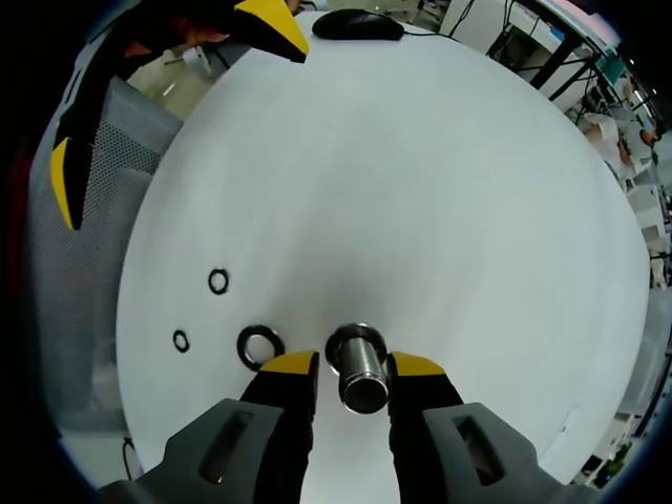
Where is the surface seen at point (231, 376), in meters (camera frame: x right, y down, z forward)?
(-0.082, 0.087, 0.131)

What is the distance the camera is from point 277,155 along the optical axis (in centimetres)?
14.9

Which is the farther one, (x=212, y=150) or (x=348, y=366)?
(x=212, y=150)

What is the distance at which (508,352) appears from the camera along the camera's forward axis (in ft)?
0.439

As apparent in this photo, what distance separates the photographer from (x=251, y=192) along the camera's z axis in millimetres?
146

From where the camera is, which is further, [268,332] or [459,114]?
[459,114]

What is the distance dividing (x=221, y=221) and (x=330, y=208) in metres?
0.081

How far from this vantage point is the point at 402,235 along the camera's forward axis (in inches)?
5.62

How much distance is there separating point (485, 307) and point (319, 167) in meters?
0.158

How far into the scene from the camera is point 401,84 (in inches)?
6.24

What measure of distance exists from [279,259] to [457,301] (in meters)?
0.123

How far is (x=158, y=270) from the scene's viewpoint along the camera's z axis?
0.459 feet

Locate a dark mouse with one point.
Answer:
[357, 23]

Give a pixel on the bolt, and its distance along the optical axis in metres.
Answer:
(359, 372), 0.076 metres

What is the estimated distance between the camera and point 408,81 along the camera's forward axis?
15.9 cm

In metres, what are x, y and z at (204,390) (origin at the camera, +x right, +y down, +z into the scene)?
(-0.112, 0.107, 0.129)

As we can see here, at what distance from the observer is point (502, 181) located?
0.487 feet

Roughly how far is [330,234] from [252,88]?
173 mm
